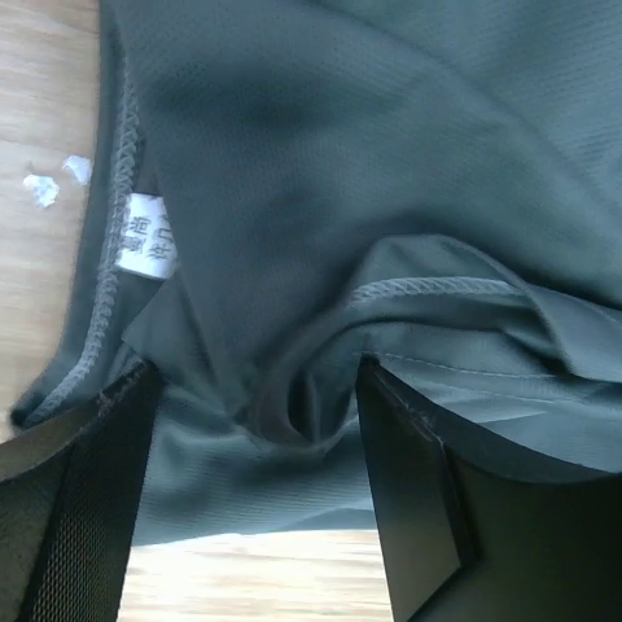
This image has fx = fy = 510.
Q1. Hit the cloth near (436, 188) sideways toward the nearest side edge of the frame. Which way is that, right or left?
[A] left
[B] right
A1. [B]

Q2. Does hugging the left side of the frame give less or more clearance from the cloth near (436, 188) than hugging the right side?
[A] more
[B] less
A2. [A]

